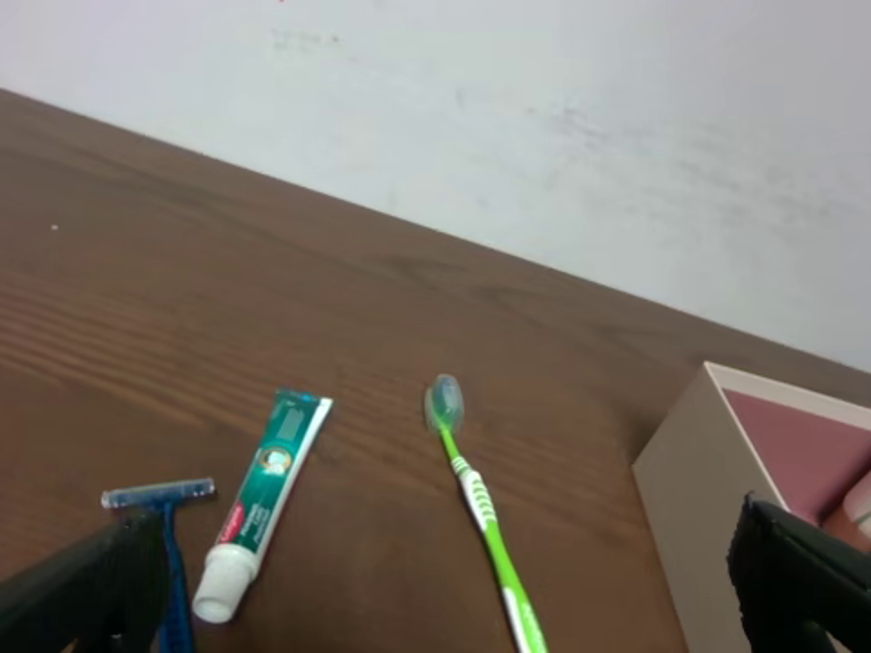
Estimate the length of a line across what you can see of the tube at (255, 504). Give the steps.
Actual span ≈ 1.9 cm
Edges: (239, 497), (279, 515)
Span in the image = √((279 − 239)² + (515 − 497)²) = 44 px
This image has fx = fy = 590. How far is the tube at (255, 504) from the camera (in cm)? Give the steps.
Depth = focal length × actual span ÷ span in the image = 590 × 1.9 ÷ 44 = 25.5 cm
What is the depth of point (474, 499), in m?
0.313
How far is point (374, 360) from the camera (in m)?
0.407
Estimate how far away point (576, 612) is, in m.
0.288
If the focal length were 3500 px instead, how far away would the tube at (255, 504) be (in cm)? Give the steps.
Depth = focal length × actual span ÷ span in the image = 3500 × 1.9 ÷ 44 = 151.1 cm
